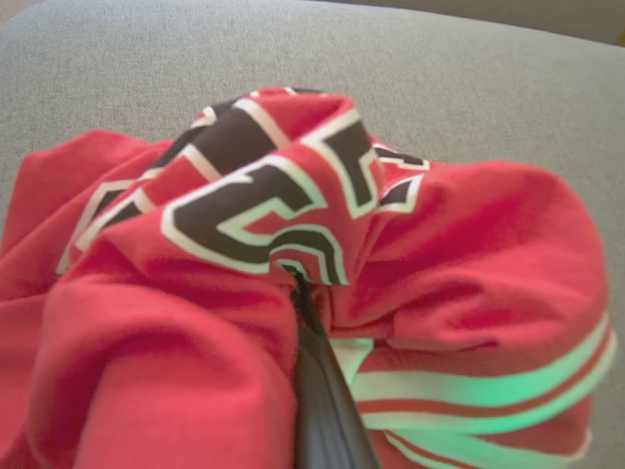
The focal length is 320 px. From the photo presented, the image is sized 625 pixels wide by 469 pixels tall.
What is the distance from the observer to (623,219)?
0.885ft

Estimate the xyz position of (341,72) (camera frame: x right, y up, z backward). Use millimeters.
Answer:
(21, 121, -245)

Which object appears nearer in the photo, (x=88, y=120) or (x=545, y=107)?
(x=88, y=120)

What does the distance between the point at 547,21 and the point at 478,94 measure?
32.2 cm

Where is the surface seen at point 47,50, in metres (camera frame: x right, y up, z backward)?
(-0.184, 0.129, -0.203)

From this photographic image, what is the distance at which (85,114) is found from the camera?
7.40 inches

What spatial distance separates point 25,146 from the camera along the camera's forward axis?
175 millimetres

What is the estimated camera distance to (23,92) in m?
0.19

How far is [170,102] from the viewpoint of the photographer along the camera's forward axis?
201mm

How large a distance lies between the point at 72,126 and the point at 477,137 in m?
0.28

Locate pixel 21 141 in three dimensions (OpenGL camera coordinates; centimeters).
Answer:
(-17.8, 5.7, -17.7)

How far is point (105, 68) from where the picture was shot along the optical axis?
20.5cm

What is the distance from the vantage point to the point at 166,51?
221 mm

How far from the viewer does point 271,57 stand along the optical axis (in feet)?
0.76

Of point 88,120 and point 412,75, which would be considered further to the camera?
point 412,75

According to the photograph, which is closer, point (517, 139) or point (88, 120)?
point (88, 120)

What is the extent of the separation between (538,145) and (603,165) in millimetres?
64

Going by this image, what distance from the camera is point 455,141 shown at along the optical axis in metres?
0.25

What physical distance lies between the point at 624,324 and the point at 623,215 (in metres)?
0.09

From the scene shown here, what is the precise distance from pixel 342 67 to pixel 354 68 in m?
0.01

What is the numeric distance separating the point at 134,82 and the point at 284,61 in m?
0.11
